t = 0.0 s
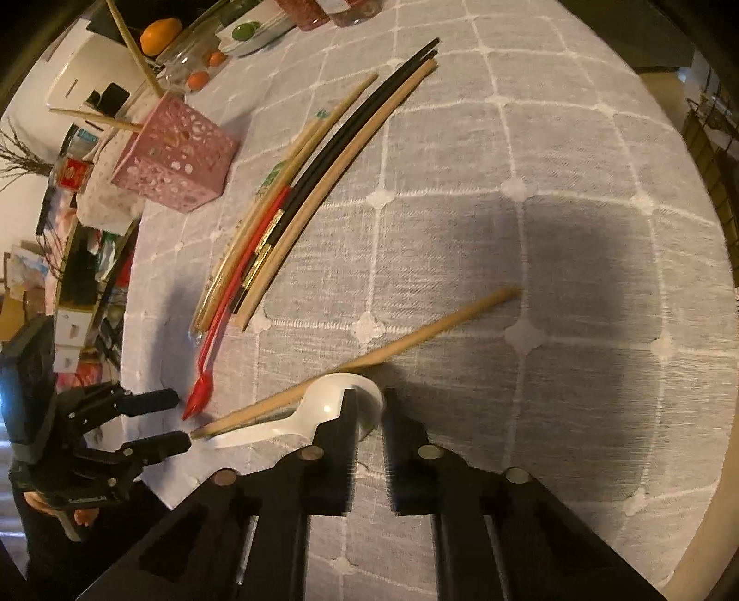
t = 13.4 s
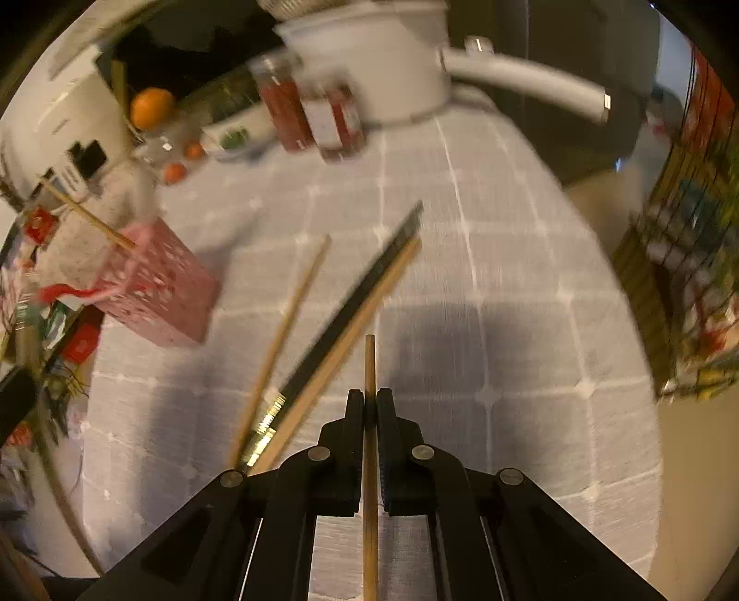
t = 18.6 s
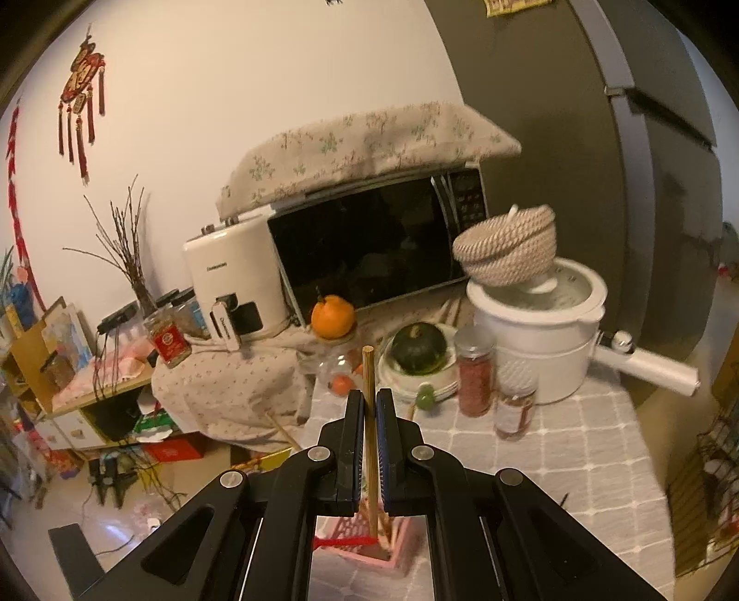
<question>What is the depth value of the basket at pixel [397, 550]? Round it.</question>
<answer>roughly 20 cm</answer>
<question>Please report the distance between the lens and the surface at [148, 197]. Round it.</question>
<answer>roughly 65 cm</answer>
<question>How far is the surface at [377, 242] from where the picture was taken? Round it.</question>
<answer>roughly 54 cm</answer>
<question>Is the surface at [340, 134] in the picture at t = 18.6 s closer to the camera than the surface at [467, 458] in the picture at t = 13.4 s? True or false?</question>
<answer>false</answer>
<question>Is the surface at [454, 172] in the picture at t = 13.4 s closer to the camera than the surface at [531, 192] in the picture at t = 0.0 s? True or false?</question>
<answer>false</answer>
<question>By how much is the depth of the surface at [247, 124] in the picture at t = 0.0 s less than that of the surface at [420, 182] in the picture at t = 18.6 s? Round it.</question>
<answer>29 cm</answer>
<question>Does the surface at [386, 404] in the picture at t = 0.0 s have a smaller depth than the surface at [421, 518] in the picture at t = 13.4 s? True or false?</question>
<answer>true</answer>
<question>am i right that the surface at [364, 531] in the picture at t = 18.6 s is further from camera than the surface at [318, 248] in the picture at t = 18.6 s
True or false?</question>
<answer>false</answer>
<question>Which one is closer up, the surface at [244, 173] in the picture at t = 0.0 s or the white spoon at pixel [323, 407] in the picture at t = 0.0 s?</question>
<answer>the white spoon at pixel [323, 407] in the picture at t = 0.0 s</answer>
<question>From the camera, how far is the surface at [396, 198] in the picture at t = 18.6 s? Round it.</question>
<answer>roughly 50 cm</answer>
